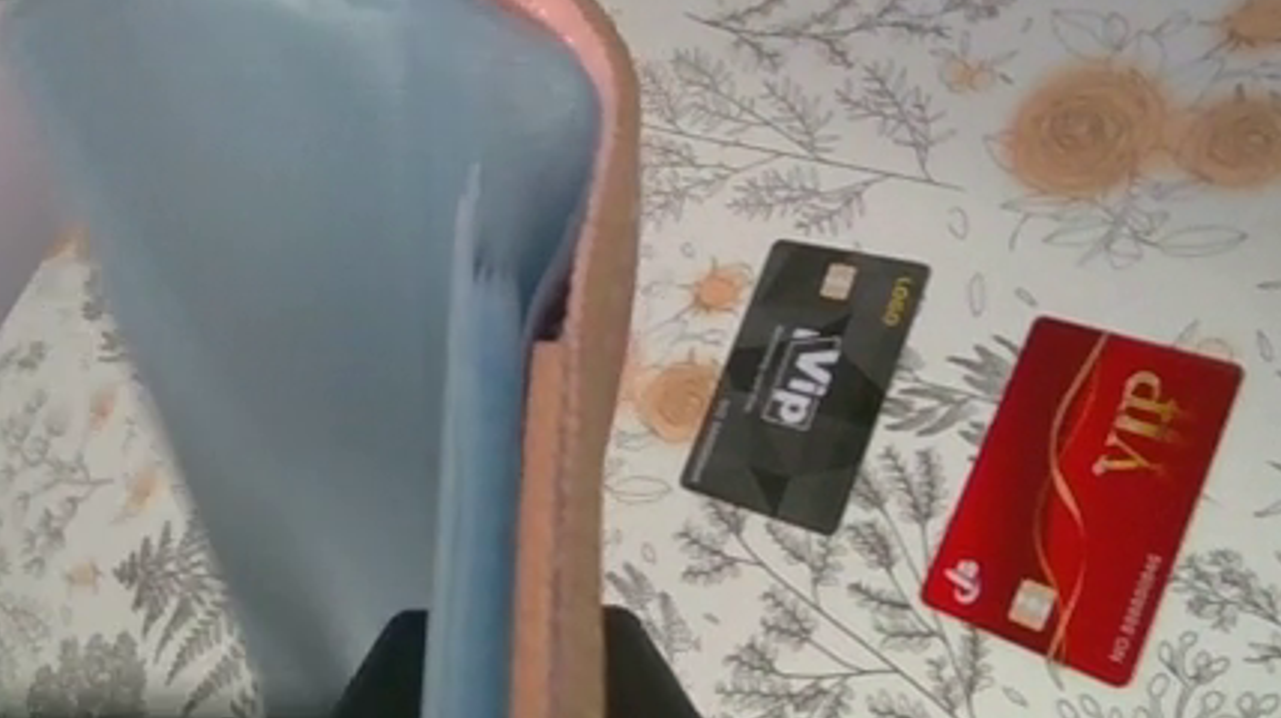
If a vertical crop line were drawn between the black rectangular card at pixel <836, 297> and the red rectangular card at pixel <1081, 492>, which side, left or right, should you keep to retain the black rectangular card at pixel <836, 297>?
Left
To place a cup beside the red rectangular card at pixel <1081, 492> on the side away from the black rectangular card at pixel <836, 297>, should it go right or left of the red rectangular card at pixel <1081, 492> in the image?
Right
